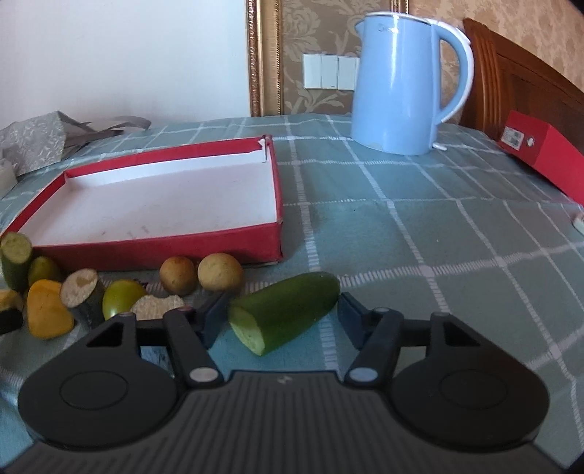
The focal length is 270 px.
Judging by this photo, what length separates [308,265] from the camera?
205mm

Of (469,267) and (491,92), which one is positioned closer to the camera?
(469,267)

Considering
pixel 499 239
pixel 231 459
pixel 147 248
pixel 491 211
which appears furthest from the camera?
pixel 491 211

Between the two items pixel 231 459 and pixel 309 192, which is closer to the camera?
pixel 231 459

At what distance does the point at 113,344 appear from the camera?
2.87 inches

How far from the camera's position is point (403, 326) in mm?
83

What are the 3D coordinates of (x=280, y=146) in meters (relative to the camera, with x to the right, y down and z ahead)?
(-0.004, -0.133, 0.412)

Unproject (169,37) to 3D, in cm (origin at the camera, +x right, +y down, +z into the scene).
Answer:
(-31.8, -54.2, 56.9)

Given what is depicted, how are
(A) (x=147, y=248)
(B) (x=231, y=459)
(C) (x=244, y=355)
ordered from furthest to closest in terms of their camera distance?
(A) (x=147, y=248), (C) (x=244, y=355), (B) (x=231, y=459)

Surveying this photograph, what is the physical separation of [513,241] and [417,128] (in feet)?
0.772

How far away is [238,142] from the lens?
333mm

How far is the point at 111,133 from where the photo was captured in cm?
58.2

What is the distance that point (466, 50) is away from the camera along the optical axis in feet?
0.876

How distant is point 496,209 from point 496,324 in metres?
0.189

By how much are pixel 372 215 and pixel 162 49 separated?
2.409 ft

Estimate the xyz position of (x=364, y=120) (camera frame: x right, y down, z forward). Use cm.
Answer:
(13.3, -18.2, 40.7)

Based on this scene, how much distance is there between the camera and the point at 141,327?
83 millimetres

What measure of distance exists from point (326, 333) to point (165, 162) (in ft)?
0.969

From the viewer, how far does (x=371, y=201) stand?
278mm

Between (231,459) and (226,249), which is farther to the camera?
(226,249)

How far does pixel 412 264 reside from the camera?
20.1 centimetres

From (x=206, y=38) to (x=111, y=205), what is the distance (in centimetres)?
58.3

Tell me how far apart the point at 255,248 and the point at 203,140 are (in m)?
0.345
